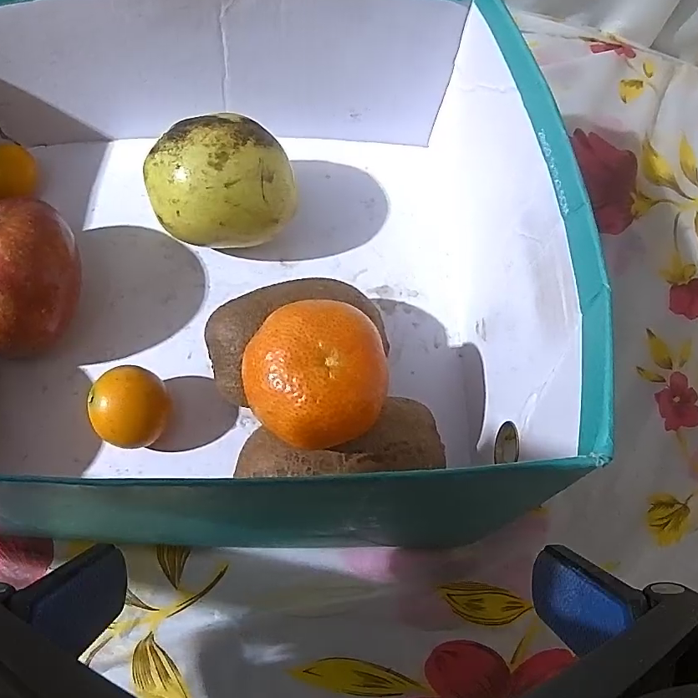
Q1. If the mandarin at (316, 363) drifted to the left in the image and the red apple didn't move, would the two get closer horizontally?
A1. yes

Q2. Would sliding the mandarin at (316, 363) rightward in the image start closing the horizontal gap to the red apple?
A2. no

